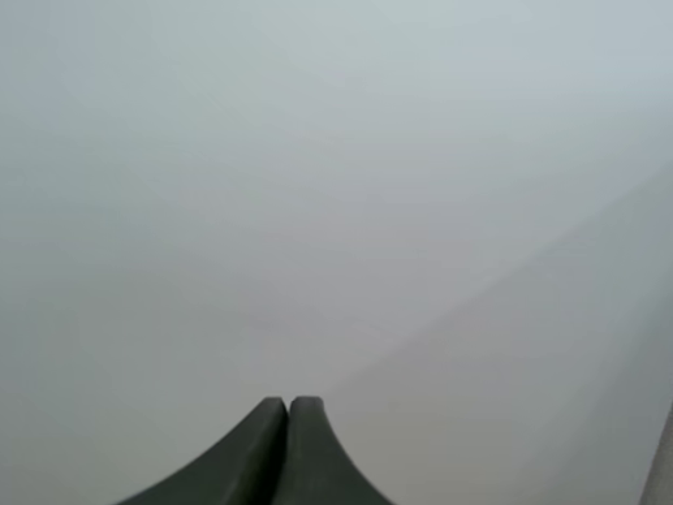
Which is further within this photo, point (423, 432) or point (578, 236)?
point (423, 432)

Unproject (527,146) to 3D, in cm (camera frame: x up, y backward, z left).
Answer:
(6.7, -32.2, -12.2)

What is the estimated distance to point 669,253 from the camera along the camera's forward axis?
35.5cm

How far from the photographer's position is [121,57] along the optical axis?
0.290 meters

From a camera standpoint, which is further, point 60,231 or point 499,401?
point 499,401

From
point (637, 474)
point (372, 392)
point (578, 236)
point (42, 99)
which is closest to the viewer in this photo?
point (42, 99)

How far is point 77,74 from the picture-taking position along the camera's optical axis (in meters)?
0.289

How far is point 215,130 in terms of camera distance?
12.07 inches

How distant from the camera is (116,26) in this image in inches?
11.29

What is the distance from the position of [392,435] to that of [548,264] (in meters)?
0.178

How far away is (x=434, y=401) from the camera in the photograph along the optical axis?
1.258 feet

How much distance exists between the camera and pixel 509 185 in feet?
1.080

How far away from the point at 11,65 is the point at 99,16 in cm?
5.5

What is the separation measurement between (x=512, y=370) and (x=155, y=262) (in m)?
0.269

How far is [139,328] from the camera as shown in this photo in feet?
1.102

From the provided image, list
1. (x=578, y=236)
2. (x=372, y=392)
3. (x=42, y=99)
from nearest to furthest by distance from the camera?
1. (x=42, y=99)
2. (x=578, y=236)
3. (x=372, y=392)

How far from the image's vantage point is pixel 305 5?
294 mm

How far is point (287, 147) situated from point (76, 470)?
0.928ft

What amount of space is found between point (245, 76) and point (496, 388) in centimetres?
28.6

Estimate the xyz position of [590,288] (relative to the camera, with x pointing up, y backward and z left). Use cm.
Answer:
(-2.6, -35.9, -18.4)

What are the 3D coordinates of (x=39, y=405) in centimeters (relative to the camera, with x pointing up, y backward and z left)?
(-10.6, -34.4, 20.5)

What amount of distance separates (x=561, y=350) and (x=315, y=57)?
274mm

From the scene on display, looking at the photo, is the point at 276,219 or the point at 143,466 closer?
the point at 276,219
